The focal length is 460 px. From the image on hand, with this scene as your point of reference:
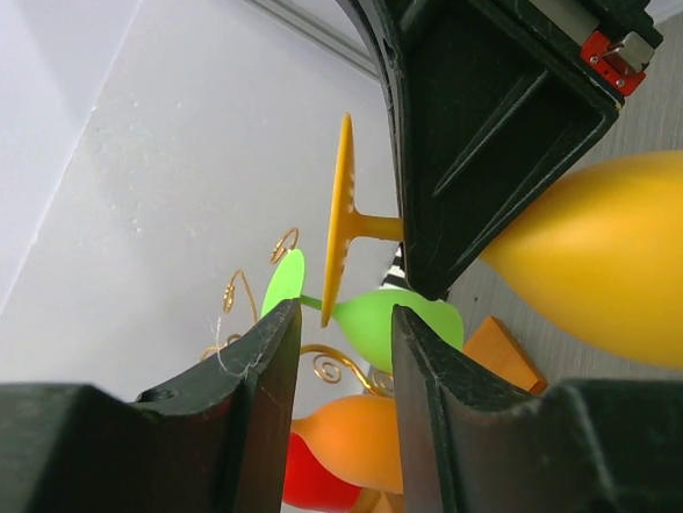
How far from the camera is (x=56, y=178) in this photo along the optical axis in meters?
0.66

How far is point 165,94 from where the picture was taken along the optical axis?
73.0 cm

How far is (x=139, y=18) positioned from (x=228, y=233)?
1.184ft

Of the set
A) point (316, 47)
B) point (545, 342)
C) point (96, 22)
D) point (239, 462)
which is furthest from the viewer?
point (316, 47)

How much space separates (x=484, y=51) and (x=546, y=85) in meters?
0.02

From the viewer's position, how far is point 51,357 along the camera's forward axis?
0.66 metres

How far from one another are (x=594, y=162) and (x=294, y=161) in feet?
1.60

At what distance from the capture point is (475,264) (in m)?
0.69

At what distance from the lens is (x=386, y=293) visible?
408mm

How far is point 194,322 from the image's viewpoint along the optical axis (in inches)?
29.41

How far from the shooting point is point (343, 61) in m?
0.88

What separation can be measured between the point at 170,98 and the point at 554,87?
0.72 metres

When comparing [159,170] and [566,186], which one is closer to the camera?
[566,186]

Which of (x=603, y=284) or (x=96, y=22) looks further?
(x=96, y=22)

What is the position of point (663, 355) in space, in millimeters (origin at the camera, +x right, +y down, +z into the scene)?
(104, 32, 142)

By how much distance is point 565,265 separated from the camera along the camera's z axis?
0.14m

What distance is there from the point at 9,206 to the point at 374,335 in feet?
1.86

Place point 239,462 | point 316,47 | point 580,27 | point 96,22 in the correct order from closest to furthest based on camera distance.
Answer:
point 239,462, point 580,27, point 96,22, point 316,47

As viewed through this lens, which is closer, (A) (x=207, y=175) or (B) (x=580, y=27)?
(B) (x=580, y=27)

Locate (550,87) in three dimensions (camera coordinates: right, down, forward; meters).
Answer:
(0.060, -0.048, 0.128)

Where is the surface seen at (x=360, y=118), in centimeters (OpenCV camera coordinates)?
(3.8, -27.1, 89.3)

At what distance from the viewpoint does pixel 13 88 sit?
64.0 cm

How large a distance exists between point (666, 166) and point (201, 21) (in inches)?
31.03
